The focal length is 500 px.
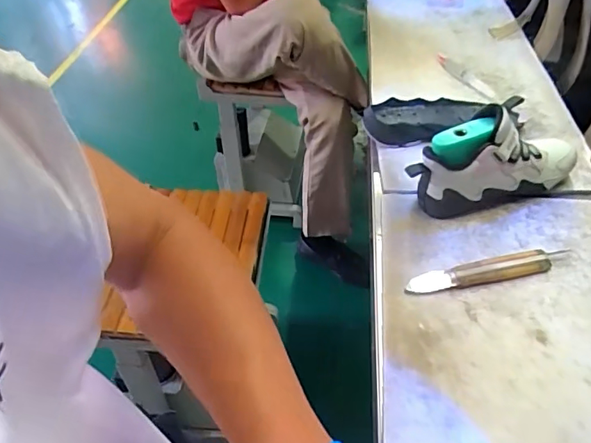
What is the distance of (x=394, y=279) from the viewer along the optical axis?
22.05 inches

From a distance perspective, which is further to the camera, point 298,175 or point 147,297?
point 298,175

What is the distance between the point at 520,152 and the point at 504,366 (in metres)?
0.260

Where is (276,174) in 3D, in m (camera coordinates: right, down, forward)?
(-0.062, -0.153, 1.641)

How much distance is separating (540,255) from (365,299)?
3.077ft

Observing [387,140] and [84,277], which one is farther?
[387,140]

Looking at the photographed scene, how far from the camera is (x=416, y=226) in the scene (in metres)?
0.633

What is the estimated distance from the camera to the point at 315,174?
53.16 inches

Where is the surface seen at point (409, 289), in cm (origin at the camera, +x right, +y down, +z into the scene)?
(12.5, 7.4, 55.4)

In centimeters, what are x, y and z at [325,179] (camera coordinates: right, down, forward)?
(8.4, -11.7, 140.4)

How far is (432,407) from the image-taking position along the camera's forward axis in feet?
1.509

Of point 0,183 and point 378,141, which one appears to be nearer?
point 0,183

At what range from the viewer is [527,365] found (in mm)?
491

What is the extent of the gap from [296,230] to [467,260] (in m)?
1.076

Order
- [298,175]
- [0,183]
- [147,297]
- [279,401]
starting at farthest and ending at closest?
[298,175] → [147,297] → [279,401] → [0,183]

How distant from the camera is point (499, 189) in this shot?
2.051 feet

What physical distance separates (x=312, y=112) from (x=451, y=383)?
0.873 m

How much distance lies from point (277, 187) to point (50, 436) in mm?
1344

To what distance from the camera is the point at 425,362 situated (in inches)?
19.32

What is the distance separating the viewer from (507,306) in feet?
1.755

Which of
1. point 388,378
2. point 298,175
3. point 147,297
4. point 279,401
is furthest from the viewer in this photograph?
point 298,175

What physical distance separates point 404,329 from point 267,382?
0.229m

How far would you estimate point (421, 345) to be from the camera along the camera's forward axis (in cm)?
50.6
